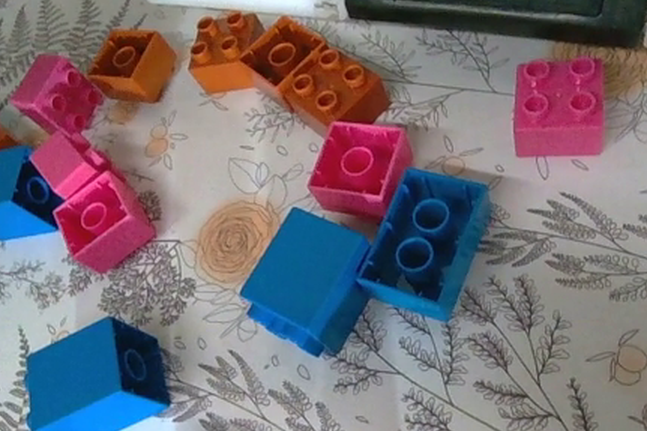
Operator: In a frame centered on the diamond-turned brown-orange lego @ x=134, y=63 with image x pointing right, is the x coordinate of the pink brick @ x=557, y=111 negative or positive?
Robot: positive
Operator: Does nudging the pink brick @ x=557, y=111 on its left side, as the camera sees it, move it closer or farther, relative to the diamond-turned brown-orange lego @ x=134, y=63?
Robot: farther
